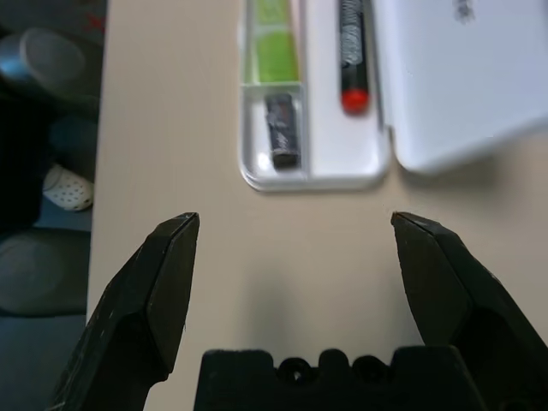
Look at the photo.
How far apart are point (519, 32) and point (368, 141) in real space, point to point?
84 millimeters
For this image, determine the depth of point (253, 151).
204 millimeters
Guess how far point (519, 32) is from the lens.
139 millimeters
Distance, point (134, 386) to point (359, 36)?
210 millimeters
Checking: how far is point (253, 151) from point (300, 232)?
56 millimeters
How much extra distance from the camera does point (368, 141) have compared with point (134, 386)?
121 millimeters
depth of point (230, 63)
219 millimeters
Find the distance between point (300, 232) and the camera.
192 millimeters
